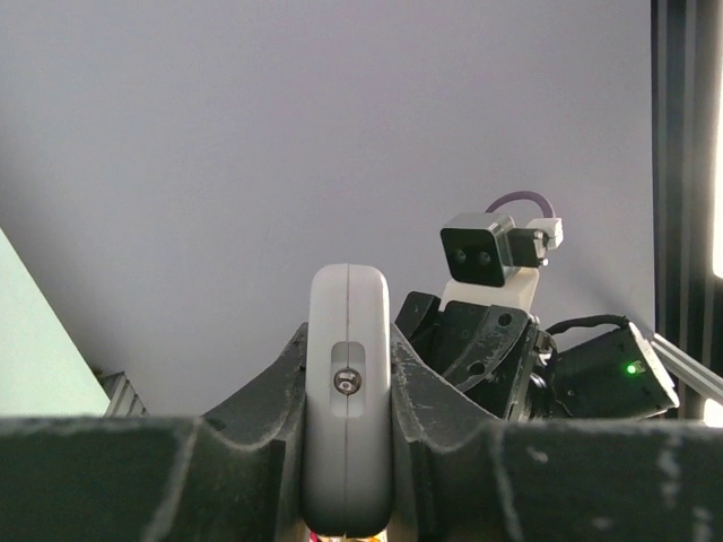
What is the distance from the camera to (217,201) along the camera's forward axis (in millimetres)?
687

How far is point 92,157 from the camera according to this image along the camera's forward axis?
2.080ft

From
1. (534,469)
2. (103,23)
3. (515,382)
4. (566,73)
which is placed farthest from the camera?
(566,73)

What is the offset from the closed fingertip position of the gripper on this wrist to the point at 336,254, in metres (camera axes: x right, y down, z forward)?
(-0.036, -0.045, 0.602)

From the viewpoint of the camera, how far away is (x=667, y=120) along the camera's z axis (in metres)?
2.157

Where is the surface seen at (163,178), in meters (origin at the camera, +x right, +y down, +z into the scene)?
(-0.272, -0.126, 0.662)

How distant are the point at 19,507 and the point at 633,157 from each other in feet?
2.951

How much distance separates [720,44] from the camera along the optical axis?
1.826 meters

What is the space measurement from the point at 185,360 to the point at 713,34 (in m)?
2.197

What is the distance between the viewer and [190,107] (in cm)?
63.4

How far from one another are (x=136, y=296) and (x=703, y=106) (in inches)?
88.97

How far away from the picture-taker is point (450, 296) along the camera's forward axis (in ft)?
1.042

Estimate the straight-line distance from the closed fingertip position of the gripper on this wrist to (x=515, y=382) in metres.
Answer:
0.144

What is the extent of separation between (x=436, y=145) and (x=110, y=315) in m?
0.548

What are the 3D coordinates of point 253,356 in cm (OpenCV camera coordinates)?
(-17.7, 13.9, 79.4)

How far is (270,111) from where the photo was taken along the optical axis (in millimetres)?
654

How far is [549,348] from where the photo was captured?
0.306m

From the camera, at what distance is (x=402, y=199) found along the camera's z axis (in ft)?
2.415

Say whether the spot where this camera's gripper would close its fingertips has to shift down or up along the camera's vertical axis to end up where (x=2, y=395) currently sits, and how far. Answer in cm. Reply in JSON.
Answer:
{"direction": "down", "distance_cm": 11.2}

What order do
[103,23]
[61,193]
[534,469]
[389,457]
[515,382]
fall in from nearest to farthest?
[534,469]
[389,457]
[515,382]
[103,23]
[61,193]

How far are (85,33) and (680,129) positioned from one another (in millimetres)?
2331

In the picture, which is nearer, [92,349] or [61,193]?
[61,193]

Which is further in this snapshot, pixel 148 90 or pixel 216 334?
pixel 216 334

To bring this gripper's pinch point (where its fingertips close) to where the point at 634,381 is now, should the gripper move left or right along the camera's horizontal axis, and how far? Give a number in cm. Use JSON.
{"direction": "right", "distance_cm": 16.6}

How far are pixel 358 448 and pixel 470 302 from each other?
0.233 meters

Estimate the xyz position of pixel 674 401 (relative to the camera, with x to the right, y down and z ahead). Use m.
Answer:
(0.185, 0.077, 0.286)

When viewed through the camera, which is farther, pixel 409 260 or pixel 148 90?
pixel 409 260
